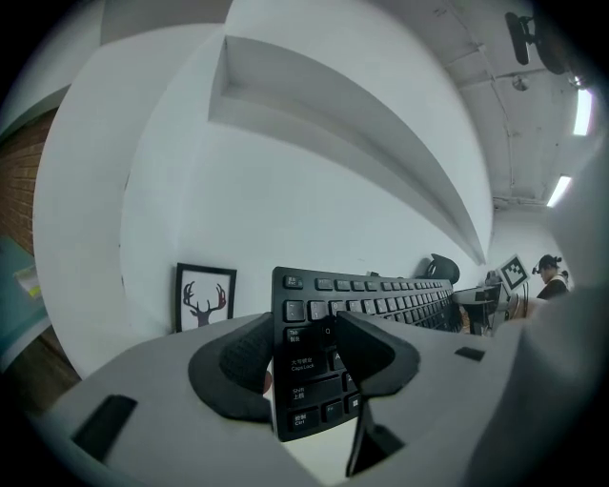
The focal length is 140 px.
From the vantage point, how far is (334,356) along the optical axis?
0.089 metres

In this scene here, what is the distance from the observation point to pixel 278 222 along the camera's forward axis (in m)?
0.394

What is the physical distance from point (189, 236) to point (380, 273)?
2.289 ft

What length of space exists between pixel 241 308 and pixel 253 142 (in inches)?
18.74

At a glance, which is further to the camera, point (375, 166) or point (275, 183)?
point (375, 166)

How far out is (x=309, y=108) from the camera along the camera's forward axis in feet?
1.079

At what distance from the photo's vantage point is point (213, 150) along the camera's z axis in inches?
11.71

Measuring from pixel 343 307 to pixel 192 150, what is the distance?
446 mm

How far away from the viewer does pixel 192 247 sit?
0.321 m

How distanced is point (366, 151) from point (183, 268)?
2.260 ft

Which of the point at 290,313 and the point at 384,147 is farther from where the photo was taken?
the point at 384,147

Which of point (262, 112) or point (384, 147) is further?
point (384, 147)

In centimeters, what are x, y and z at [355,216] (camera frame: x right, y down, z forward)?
(17.6, -9.3, 48.1)

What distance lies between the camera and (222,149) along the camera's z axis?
30.5 centimetres

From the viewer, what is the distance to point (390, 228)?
555 millimetres

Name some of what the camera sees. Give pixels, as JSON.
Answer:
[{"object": "keyboard", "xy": [370, 304]}]

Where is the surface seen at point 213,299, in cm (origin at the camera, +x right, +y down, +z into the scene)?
(-24.2, 15.2, 33.6)

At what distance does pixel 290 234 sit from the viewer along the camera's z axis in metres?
0.412
